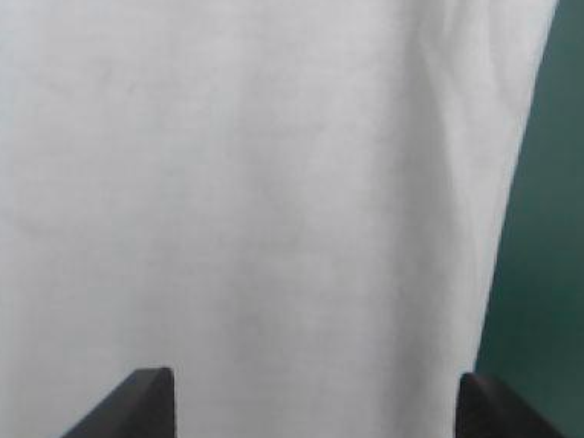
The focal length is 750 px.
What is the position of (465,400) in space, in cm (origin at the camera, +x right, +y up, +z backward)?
(2.6, -2.7, -11.1)

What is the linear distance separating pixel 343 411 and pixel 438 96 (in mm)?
67

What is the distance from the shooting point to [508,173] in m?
0.152

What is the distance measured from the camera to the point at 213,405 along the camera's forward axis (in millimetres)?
159

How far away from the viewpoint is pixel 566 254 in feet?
0.501

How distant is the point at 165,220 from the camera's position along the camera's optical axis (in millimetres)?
157

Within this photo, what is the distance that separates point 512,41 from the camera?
14.8 centimetres

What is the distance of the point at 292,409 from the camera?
158 mm

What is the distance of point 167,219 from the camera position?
6.17 inches

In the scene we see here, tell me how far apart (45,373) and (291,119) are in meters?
0.075

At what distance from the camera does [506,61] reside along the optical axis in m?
0.149

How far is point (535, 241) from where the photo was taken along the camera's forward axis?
6.03 inches

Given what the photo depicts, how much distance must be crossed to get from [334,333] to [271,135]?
0.140 ft

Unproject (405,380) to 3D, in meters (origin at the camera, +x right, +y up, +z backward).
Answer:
(0.024, -0.034, -0.155)

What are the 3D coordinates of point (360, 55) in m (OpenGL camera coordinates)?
(0.013, 0.032, -0.150)

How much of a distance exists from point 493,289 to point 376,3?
0.062 meters

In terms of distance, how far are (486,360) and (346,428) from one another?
0.032 m
